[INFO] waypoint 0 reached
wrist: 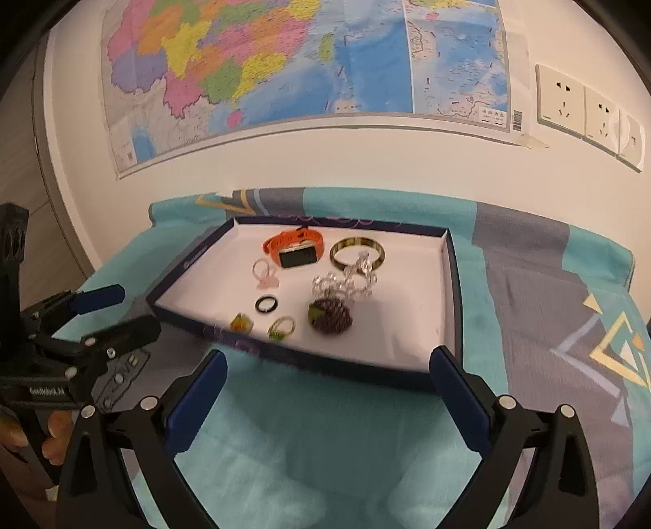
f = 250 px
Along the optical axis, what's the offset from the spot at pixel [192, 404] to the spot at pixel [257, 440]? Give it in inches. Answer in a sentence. Depth difference is 2.7 inches.
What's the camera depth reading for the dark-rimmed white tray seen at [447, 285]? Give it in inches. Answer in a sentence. The camera is 8.8 inches from the dark-rimmed white tray seen at [447, 285].
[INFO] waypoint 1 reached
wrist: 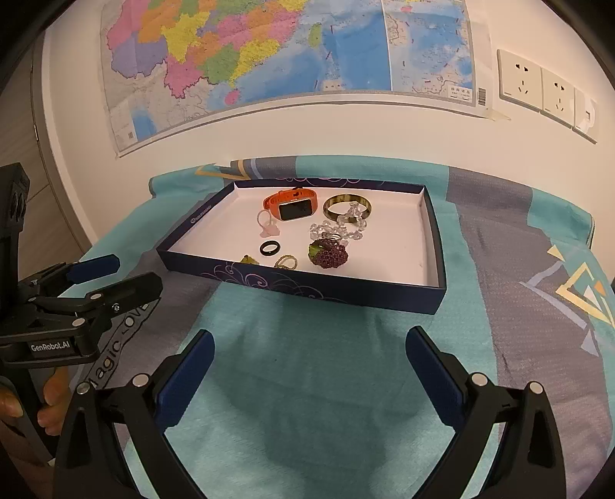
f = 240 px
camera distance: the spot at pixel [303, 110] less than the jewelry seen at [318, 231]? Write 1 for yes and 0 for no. 0
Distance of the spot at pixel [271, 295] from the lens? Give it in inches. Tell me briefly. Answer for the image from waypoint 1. 8.2 inches from the camera.
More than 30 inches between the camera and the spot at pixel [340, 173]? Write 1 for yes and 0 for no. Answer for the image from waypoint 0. 0
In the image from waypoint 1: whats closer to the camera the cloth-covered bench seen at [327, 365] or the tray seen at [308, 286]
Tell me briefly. The cloth-covered bench, by the look of it.
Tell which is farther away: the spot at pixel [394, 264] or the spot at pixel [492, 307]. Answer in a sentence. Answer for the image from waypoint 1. It's the spot at pixel [394, 264].
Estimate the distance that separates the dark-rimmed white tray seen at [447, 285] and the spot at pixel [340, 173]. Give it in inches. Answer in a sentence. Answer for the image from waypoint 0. The distance is about 8.9 inches.
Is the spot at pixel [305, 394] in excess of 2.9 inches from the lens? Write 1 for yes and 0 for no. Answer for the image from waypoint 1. 1
